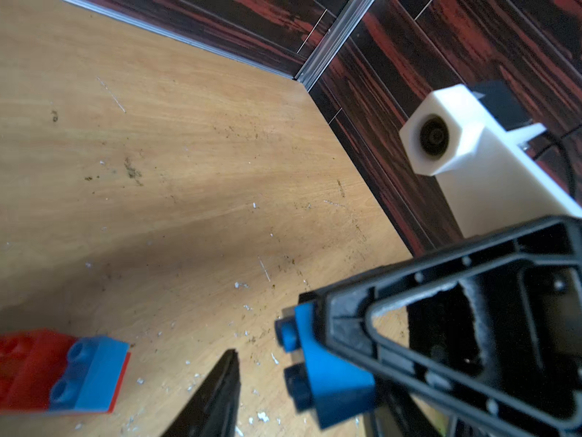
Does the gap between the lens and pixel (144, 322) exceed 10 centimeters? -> yep
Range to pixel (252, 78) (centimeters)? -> about 51.3 centimeters
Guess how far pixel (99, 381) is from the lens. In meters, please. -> about 0.127 meters
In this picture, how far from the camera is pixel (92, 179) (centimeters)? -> about 22.7 centimeters
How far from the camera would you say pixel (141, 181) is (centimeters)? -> about 25.5 centimeters
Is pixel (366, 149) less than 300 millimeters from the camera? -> nope
